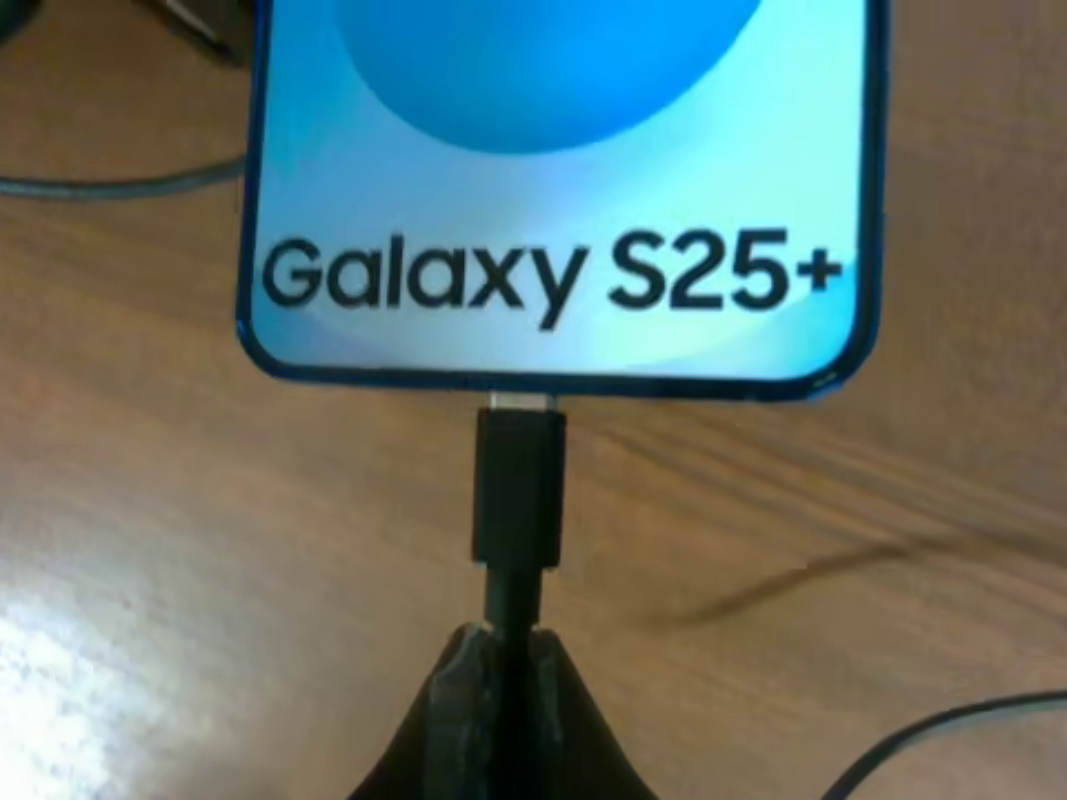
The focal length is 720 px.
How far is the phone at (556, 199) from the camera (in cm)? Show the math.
True span ≈ 6.9 cm
Edges: (245, 199), (881, 199)
Span in pixels = 881 - 245 = 636 px
Distance = focal length * true span / span in pixels = 720 * 6.9 / 636 = 7.8 cm
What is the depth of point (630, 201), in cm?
7.4
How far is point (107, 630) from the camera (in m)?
0.330
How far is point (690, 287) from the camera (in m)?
0.073
